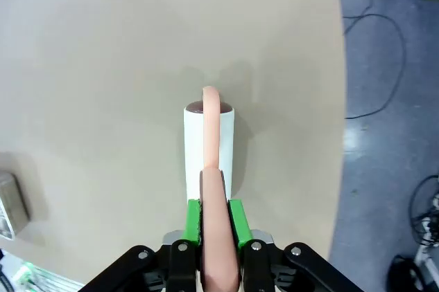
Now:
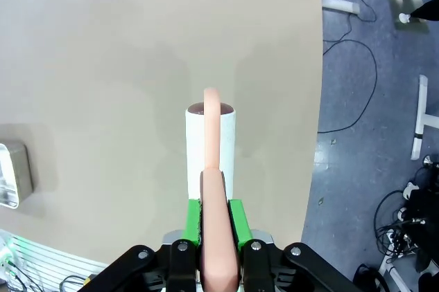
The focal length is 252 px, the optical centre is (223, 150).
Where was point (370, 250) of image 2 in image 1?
[406, 240]
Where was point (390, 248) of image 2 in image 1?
[426, 237]
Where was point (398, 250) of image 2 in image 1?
[435, 239]
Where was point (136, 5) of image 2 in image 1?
[97, 3]
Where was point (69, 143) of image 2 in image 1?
[52, 172]
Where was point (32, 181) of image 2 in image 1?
[26, 211]
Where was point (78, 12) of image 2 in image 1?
[39, 24]
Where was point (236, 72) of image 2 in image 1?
[228, 71]
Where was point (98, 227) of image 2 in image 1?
[97, 258]
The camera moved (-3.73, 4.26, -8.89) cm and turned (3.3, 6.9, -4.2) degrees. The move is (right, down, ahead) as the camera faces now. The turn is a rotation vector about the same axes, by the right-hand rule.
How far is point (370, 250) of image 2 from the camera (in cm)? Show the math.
Same point in image 1: (406, 240)
Lens distortion: too large to triangulate
Depth by eye: about 135.1 cm
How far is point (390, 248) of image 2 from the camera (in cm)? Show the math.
Same point in image 1: (426, 237)
Lens distortion: too large to triangulate
Depth by eye: about 128.8 cm
